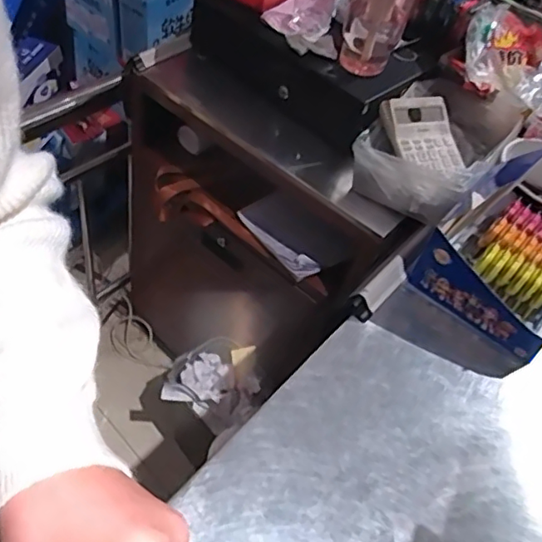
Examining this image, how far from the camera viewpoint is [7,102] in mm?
311

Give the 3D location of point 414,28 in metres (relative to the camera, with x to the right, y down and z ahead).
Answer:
(0.273, -0.466, 1.087)

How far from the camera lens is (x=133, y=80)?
41.22 inches

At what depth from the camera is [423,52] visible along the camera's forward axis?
1005mm

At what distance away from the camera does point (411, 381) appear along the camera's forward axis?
2.379 ft

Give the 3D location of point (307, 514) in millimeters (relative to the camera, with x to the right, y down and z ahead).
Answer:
(33, 234, 603)

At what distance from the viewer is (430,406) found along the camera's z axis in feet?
2.333

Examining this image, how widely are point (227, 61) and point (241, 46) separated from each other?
0.063 metres

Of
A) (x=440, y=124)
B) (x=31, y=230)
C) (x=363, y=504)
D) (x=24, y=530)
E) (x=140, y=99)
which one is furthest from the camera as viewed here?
(x=140, y=99)

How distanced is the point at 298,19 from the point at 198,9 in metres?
0.193

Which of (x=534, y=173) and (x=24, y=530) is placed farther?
(x=534, y=173)

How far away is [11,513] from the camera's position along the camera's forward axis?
0.262m

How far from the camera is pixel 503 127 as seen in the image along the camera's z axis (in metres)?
0.958

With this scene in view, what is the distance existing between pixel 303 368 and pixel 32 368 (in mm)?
425

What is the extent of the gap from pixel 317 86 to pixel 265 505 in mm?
618

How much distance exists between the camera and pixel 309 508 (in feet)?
1.989

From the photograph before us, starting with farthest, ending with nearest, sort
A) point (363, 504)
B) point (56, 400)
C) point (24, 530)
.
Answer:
1. point (363, 504)
2. point (56, 400)
3. point (24, 530)

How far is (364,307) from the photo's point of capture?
2.506ft

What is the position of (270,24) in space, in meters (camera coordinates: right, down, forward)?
(0.000, -0.440, 0.985)

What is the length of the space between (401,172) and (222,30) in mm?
437

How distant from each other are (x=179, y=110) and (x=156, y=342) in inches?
32.12

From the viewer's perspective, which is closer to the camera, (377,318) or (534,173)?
(377,318)

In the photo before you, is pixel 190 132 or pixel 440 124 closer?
pixel 440 124
